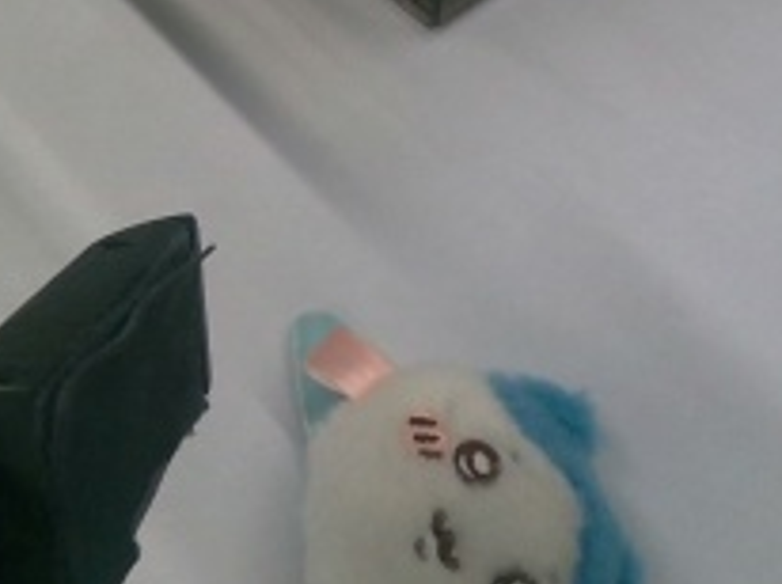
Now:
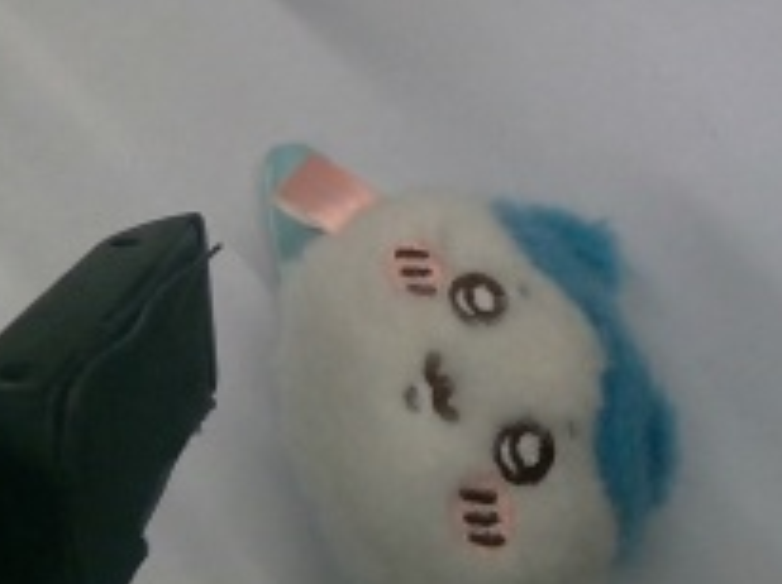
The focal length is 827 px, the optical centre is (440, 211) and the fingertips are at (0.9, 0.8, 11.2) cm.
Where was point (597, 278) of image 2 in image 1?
[577, 445]
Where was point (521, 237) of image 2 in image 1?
[513, 408]
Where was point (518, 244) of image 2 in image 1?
[510, 415]
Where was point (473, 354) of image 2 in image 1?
[472, 511]
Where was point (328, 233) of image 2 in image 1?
[350, 399]
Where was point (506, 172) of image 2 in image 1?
[502, 348]
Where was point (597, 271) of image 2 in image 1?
[577, 438]
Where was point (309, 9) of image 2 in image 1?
[334, 193]
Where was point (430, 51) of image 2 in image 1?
[438, 233]
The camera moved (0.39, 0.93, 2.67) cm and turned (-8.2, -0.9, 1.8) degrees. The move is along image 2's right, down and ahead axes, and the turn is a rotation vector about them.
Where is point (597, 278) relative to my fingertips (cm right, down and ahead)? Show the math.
Same point in image 1: (577, 445)
Lens distortion: small
Without the rotation = (577, 445) rotated by (8.2, 0.9, -1.8) degrees = (592, 317)
Disparity in y = 317 - 278 = 39 px
Pixels from centre = 317 - 211 = 106 px
Depth = (focal length * move down - pixels from centre * move ahead) / disparity = (827 * 0.93 - 106 * 2.67) / 39 = (769.11 - 283.02) / 39 = 486.09 / 39 = 12.5 cm
Right of the camera = (x - centre x) * depth / focal length = (597 - 440) * 12.5 / 827 = 2.4 cm
Down from the camera = (y - centre y) * depth / focal length = (278 - 211) * 12.5 / 827 = 1.0 cm
From the fingertips = (right, down, depth) - fingertips = (2.4, 1.0, 12.5) - (0.9, 0.8, 11.2) = (1.5, 0.2, 1.3) cm
Would closing now pinch that exact spot? maybe
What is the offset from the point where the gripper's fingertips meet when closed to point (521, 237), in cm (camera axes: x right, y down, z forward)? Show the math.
Same point in image 1: (513, 408)
Lens distortion: small
Without the rotation = (513, 408) rotated by (8.2, 0.9, -1.8) degrees = (528, 284)
Disparity in y = 284 - 237 = 47 px
Pixels from centre = 284 - 211 = 73 px
Depth = (focal length * move down - pixels from centre * move ahead) / disparity = (827 * 0.93 - 73 * 2.67) / 47 = (769.11 - 194.91) / 47 = 574.2 / 47 = 12.2 cm
Right of the camera = (x - centre x) * depth / focal length = (521 - 440) * 12.2 / 827 = 1.2 cm
Down from the camera = (y - centre y) * depth / focal length = (237 - 211) * 12.2 / 827 = 0.4 cm
From the fingertips = (right, down, depth) - fingertips = (1.2, 0.4, 12.2) - (0.9, 0.8, 11.2) = (0.3, -0.4, 1.0) cm
Would closing now pinch that exact spot? maybe
